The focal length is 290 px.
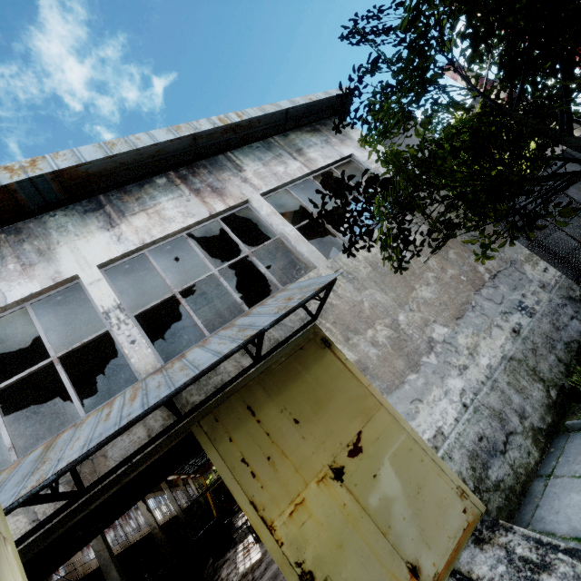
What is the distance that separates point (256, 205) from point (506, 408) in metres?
6.88

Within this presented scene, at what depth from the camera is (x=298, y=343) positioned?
18.2ft

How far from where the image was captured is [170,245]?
32.0ft

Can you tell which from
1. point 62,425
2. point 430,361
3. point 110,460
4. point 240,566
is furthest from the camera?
point 240,566

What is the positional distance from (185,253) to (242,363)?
6.64 m

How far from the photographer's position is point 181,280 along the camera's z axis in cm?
1151

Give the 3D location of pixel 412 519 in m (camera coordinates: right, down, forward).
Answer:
(1.82, 3.42, 4.33)

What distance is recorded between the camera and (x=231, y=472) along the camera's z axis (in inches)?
170

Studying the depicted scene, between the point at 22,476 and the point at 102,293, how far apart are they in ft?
10.3

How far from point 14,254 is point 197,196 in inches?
151

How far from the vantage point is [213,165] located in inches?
313

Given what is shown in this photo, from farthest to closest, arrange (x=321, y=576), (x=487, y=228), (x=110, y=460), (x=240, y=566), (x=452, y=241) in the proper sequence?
(x=240, y=566)
(x=487, y=228)
(x=452, y=241)
(x=110, y=460)
(x=321, y=576)

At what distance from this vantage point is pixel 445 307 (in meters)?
6.56

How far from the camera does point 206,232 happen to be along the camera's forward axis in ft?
34.3

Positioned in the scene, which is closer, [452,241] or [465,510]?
[465,510]

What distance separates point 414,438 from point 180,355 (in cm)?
424

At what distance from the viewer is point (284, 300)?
4.83 meters

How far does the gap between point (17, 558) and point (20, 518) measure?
8.75 ft

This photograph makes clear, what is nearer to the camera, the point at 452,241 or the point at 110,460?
the point at 110,460

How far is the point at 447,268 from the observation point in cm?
721

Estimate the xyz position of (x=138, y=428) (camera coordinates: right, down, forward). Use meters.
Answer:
(-2.33, 2.12, 4.45)

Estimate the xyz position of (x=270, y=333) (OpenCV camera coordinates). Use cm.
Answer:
(-39, 83, 560)

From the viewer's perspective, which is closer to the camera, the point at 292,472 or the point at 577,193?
the point at 292,472
